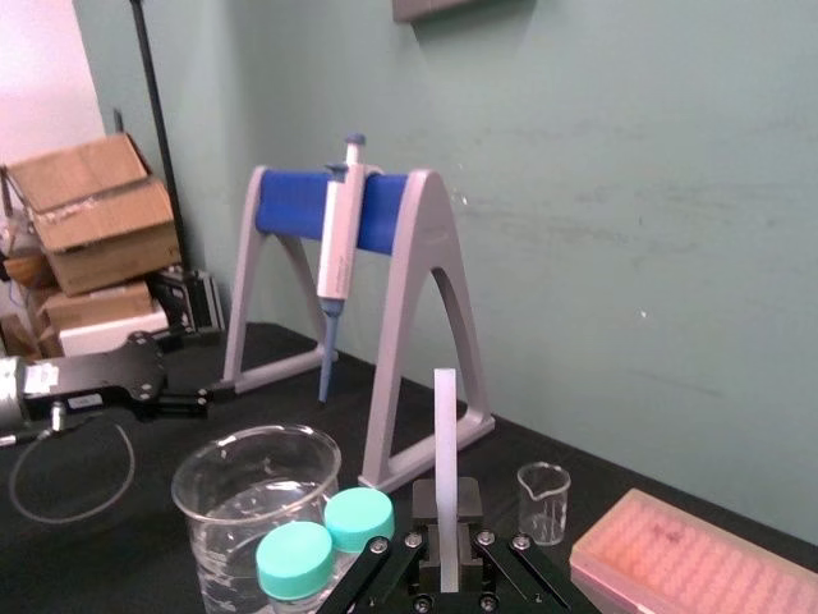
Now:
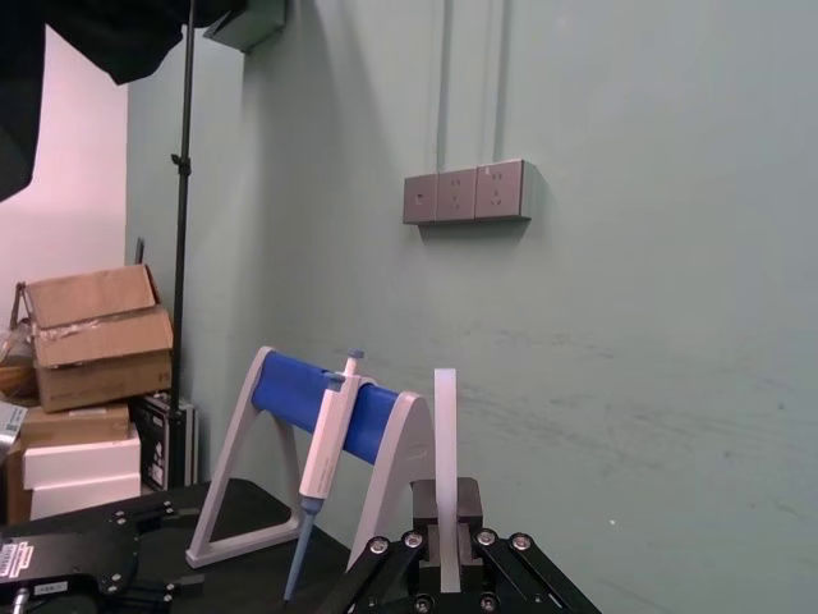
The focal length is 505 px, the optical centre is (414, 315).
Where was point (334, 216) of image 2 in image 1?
[316, 34]
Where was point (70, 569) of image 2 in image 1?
[100, 383]
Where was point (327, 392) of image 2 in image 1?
[331, 184]
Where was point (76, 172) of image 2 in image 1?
[23, 37]
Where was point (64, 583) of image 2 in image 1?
[97, 396]
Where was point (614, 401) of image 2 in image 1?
[645, 186]
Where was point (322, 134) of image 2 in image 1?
out of view
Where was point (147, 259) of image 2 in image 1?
[128, 129]
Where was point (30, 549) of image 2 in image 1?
[55, 369]
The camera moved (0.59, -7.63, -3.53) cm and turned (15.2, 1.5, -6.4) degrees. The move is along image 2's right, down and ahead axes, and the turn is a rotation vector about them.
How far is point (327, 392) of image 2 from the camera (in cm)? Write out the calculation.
In image 1: (331, 184)
Lens distortion: small
With the camera's turn undone = (331, 184) rotated by (-15.2, -1.5, 6.4) degrees = (328, 311)
Disparity in y = 311 - 392 = -81 px
Pixels from centre = 311 - 315 = -4 px
Depth = (focal length * move down - pixels from centre * move ahead) / disparity = (505 * (-7.63) - (-4) * (-3.53)) / (-81) = (-3853.15 - 14.12) / (-81) = -3867.27 / (-81) = 47.7 cm
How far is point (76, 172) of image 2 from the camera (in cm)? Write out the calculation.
In image 1: (23, 37)
Lens distortion: small
With the camera's turn undone = (23, 37) rotated by (-15.2, -1.5, 6.4) degrees = (70, 152)
Disparity in y = 152 - 172 = -20 px
Pixels from centre = 152 - 315 = -163 px
Depth = (focal length * move down - pixels from centre * move ahead) / disparity = (505 * (-7.63) - (-163) * (-3.53)) / (-20) = (-3853.15 - 575.39) / (-20) = -4428.54 / (-20) = 221.4 cm
